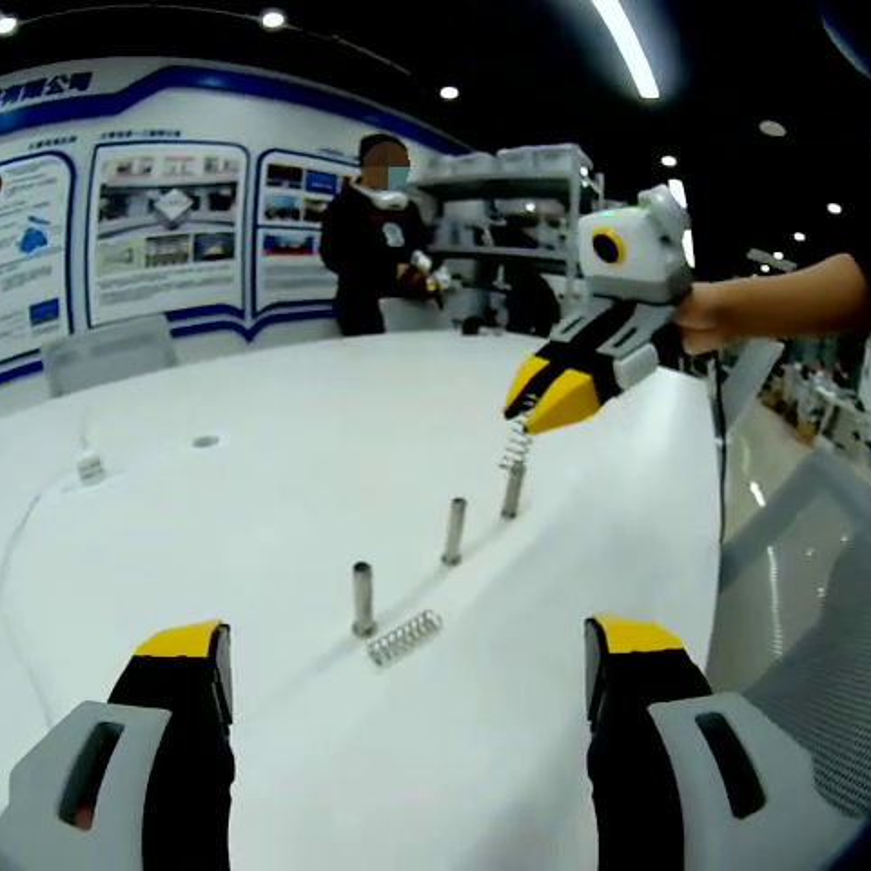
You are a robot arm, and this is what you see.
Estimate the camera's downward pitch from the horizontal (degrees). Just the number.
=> 23
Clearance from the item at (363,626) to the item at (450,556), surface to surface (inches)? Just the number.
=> 3.4
